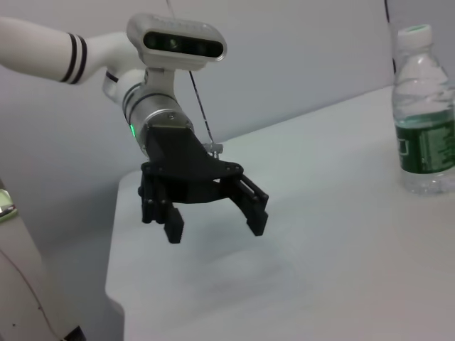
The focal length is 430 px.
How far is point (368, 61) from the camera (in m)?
0.863
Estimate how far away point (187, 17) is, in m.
0.774
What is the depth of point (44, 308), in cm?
138.6
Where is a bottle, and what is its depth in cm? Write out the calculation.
Position in the image: (422, 99)
Edge pixels: (419, 26), (428, 194)
Size in the image = √((428 - 419)² + (194 - 26)²) = 168 px
True size ≈ 18.1 cm
Distance from the camera = focal length × true size / size in the image = 430 × 18.1 / 168 = 46.3 cm
